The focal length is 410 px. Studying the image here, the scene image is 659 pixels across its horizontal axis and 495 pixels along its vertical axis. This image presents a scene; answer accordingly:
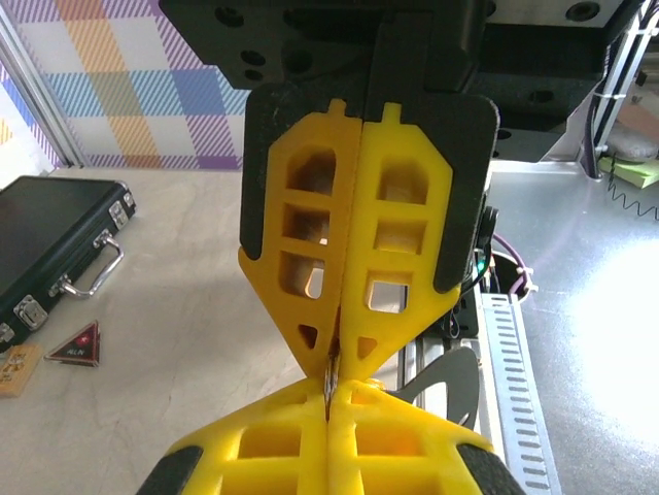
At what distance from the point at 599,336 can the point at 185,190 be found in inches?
25.76

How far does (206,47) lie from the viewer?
0.326 feet

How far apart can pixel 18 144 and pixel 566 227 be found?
98.7cm

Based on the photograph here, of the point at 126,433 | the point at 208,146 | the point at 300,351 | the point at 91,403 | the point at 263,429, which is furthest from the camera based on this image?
the point at 208,146

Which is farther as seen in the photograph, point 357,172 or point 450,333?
point 450,333

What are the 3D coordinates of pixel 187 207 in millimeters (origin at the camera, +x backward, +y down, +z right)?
(-687, -70, -231)

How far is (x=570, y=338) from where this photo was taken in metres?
0.442

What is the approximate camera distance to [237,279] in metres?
0.550

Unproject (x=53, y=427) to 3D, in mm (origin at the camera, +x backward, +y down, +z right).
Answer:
(-411, 183, -278)

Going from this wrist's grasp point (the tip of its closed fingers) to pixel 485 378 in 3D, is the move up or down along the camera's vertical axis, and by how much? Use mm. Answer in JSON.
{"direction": "down", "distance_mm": 99}

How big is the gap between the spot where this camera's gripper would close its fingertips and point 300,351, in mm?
13

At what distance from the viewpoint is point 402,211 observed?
0.083 meters

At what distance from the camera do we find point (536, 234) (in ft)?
1.862

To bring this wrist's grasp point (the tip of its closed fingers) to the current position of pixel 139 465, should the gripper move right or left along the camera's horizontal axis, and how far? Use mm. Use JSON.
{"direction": "left", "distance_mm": 174}

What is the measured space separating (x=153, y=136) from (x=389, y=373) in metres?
0.699

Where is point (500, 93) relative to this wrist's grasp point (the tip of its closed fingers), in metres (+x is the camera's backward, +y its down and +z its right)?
(-0.009, -0.075, 0.044)

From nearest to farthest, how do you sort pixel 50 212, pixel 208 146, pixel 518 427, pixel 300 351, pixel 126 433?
pixel 300 351 < pixel 518 427 < pixel 126 433 < pixel 50 212 < pixel 208 146

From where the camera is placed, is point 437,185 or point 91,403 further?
point 91,403

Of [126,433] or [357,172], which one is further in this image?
[126,433]

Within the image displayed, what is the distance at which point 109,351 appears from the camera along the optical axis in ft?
1.561

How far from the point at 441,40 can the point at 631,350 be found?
486 millimetres

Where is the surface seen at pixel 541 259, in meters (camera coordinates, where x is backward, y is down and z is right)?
(-0.533, 0.014, 0.288)

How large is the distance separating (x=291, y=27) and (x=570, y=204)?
64.8 cm

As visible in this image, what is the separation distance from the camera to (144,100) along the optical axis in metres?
0.791

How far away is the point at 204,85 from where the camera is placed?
748 mm

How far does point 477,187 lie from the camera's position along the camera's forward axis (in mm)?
79

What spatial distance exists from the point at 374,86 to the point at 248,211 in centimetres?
3.7
